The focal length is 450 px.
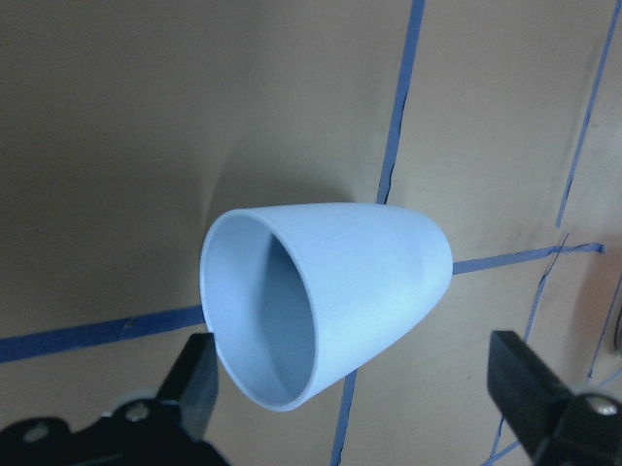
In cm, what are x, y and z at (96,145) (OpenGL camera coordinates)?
(-8.0, 3.3, -16.7)

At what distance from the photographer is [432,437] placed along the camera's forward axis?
376 mm

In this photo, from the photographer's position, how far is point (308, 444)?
0.281 metres

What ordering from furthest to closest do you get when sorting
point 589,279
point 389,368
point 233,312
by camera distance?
point 589,279, point 389,368, point 233,312

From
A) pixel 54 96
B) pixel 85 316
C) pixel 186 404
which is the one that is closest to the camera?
pixel 186 404

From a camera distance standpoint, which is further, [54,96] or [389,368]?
[389,368]

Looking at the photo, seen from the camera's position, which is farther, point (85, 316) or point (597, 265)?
point (597, 265)

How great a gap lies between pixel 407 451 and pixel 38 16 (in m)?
0.361

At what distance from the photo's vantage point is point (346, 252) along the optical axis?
16.9 cm

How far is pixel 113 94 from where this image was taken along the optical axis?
0.167 meters

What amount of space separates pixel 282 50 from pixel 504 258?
0.268 m

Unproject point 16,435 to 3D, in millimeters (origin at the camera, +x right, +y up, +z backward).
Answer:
(-60, -41, -91)

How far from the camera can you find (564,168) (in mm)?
408

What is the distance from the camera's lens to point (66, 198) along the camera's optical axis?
164mm

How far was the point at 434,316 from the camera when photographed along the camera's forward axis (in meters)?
0.336

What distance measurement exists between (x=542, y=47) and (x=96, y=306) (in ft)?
1.145

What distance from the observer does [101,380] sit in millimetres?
189

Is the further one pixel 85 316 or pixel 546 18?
pixel 546 18

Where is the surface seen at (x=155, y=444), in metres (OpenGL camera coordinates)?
(-0.031, -0.041, -0.088)

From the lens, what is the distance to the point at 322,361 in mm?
154

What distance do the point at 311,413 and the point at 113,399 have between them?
124mm

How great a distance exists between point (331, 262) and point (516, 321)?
326mm

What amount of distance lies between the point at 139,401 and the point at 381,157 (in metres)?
0.198
